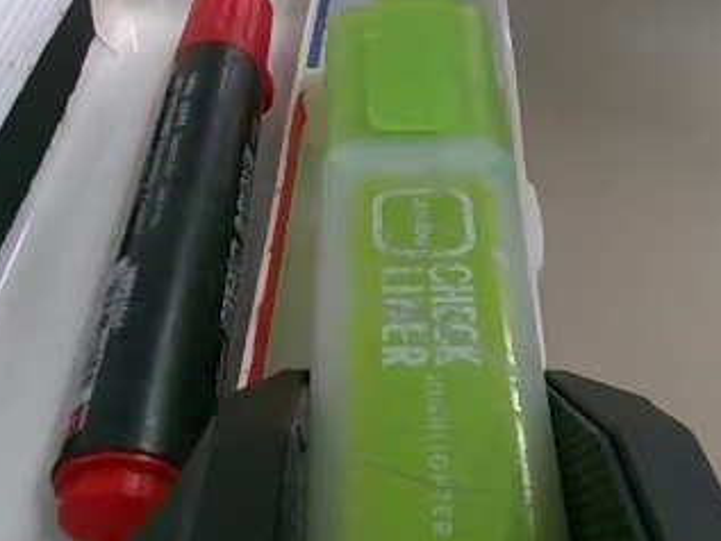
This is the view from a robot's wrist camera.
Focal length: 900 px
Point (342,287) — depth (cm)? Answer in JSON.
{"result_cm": 9.9}
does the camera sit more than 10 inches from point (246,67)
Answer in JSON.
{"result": false}
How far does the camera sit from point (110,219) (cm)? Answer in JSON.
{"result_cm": 15.6}
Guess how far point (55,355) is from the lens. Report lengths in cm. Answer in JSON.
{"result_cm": 13.5}
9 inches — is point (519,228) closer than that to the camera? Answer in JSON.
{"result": true}
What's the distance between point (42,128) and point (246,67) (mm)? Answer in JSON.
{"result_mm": 39}
